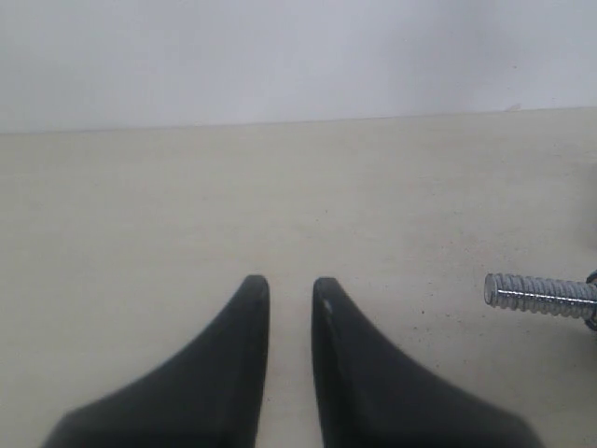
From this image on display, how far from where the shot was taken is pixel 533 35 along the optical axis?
0.623 m

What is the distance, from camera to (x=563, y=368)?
313 millimetres

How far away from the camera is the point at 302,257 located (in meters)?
0.421

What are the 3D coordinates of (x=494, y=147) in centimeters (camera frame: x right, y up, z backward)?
(24.8, 7.0, -58.0)

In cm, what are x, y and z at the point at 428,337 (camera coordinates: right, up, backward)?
(9.7, -9.9, -33.9)

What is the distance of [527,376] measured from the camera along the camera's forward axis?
30.9cm

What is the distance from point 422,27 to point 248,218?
1.136 feet

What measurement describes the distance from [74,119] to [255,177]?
0.293 m

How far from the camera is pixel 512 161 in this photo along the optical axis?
54.9 cm

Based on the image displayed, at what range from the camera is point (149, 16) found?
1.870 feet

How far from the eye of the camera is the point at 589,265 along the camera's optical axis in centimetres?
39.5

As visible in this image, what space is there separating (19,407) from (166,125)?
425 millimetres

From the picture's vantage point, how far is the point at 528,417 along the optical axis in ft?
0.940

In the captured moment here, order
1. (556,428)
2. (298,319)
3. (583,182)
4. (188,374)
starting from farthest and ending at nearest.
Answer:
(583,182) > (298,319) > (556,428) > (188,374)

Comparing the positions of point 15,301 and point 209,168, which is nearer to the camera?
point 15,301

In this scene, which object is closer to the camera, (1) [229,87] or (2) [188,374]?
(2) [188,374]

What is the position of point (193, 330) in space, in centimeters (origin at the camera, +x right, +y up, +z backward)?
(-8.0, -9.9, -35.6)

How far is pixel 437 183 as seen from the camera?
51.5 centimetres

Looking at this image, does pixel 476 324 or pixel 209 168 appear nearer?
pixel 476 324

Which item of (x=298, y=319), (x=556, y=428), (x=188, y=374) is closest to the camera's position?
(x=188, y=374)

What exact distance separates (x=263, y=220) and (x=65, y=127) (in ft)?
1.192

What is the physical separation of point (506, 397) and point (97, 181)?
0.479m

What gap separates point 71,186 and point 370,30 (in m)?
0.417
